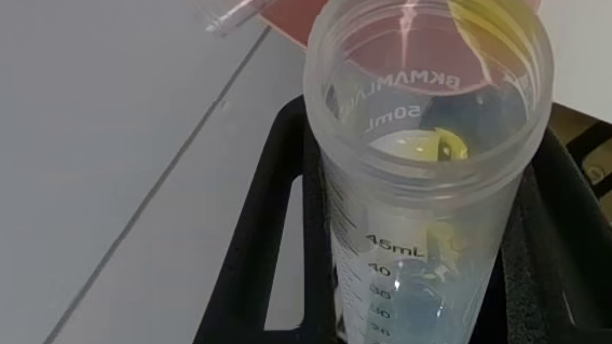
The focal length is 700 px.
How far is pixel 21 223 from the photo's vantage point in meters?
0.361

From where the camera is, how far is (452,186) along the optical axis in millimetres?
95

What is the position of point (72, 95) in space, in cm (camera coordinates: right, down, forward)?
(-11.5, -3.9, 35.4)

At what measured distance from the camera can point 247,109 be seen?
49.0 centimetres

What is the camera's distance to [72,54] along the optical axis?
343mm

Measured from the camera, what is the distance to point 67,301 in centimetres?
41.5

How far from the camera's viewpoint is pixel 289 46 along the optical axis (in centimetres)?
50.7

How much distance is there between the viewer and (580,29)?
31.2 cm

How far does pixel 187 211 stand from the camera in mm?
478

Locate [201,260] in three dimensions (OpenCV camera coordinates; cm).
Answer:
(-7.5, 6.4, 51.5)

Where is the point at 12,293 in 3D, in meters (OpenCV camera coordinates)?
(-0.152, 0.063, 0.377)

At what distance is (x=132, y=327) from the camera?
1.568 ft
